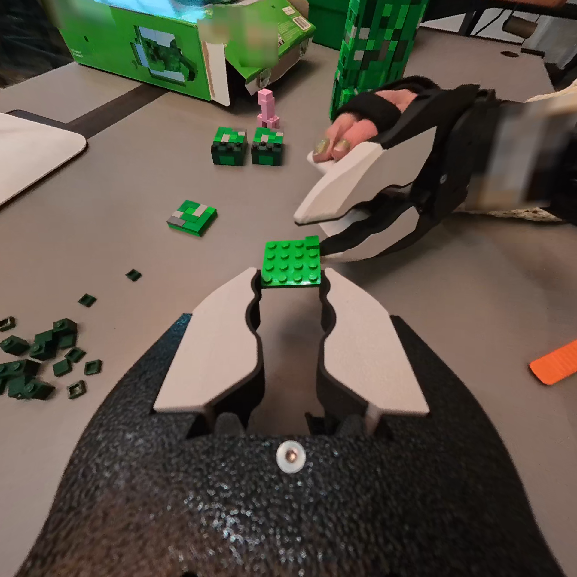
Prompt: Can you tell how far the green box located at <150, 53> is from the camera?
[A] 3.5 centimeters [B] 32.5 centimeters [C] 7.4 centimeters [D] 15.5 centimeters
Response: B

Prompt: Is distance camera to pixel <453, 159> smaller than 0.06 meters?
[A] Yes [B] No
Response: B

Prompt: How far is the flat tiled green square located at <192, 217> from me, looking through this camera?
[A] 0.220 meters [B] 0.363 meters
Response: A

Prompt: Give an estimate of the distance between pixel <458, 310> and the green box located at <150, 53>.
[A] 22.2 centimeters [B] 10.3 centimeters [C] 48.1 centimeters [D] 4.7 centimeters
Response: C

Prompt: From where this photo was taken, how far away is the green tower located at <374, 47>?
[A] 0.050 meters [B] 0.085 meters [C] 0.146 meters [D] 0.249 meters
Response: D

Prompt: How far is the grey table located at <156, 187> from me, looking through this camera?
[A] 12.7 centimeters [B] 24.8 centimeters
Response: B

